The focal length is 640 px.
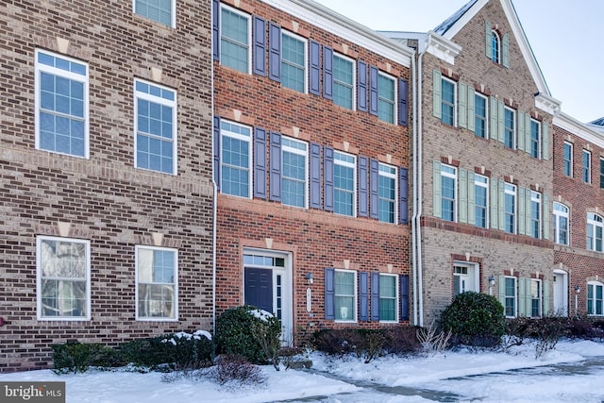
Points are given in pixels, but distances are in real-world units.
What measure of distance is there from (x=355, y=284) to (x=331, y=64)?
6.53 m

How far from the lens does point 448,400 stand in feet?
37.0

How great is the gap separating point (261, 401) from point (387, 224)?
10175 millimetres

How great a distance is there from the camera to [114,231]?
42.6ft

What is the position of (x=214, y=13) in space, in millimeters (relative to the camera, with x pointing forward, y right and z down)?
(15570, -2139, -4601)

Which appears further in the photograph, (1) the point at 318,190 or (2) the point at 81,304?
(1) the point at 318,190

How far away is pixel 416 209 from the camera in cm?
2058

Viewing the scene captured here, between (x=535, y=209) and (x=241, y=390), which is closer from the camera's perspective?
(x=241, y=390)

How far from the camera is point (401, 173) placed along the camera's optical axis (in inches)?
814

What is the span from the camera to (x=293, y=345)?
16828 millimetres

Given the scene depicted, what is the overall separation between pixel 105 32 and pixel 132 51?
2.32 feet

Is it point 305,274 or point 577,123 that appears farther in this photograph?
point 577,123

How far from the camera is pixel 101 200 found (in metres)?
12.8

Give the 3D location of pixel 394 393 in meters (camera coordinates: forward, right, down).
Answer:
(11.97, 1.73, 3.61)

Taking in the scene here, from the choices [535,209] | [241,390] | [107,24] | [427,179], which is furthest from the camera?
[535,209]

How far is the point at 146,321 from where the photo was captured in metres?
13.3

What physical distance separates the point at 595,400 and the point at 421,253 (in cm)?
924

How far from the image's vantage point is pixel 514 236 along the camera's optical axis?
24469mm

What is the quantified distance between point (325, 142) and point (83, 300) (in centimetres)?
856

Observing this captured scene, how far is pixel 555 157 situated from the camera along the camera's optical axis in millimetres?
28125

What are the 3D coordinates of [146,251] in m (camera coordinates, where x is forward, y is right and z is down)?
(13.62, -3.33, 1.07)

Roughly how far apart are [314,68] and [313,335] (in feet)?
24.6

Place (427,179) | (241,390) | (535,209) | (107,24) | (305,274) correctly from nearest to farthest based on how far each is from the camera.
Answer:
(241,390), (107,24), (305,274), (427,179), (535,209)
